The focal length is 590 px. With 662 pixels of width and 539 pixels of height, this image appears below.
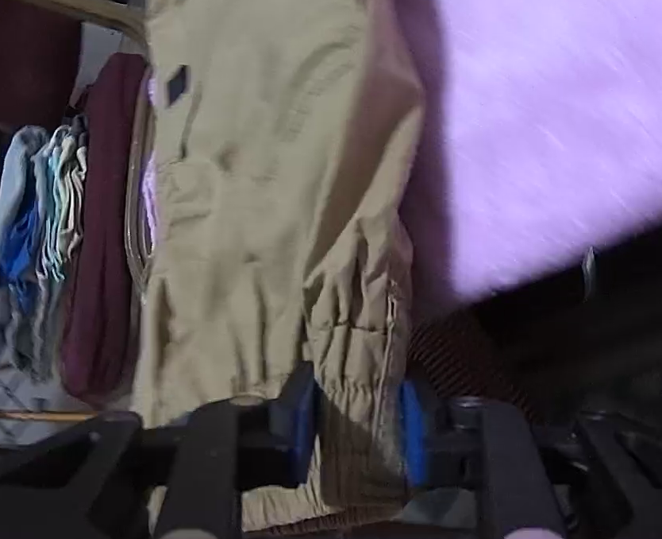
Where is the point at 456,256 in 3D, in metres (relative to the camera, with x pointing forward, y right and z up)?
(0.173, 0.037, 0.004)

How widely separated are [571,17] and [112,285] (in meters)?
0.48

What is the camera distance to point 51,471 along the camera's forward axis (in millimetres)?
76

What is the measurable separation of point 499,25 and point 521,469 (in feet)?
0.44

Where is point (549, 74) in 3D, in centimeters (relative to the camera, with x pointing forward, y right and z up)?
(14.3, 5.8, 5.2)

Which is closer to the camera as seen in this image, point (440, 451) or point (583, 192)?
point (440, 451)

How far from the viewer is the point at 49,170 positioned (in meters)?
0.60

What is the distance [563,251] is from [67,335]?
1.986 ft

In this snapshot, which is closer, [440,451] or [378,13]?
[440,451]

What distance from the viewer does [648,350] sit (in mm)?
469

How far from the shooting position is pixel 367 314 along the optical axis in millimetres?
138

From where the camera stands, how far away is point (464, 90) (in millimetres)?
171

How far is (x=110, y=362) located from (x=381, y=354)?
466mm

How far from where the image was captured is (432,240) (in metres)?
0.18

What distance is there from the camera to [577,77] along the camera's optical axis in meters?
0.14

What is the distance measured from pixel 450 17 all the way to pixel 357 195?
75 millimetres

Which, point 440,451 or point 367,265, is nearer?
point 440,451

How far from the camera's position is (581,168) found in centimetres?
13.4

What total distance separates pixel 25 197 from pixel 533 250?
591 mm

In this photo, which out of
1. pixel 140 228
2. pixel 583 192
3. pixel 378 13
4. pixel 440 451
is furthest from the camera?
pixel 140 228

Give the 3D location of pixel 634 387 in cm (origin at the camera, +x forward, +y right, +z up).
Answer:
(48.1, 27.5, -11.1)

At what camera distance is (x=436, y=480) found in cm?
9.4

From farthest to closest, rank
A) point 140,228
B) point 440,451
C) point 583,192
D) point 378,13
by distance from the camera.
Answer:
point 140,228
point 378,13
point 583,192
point 440,451
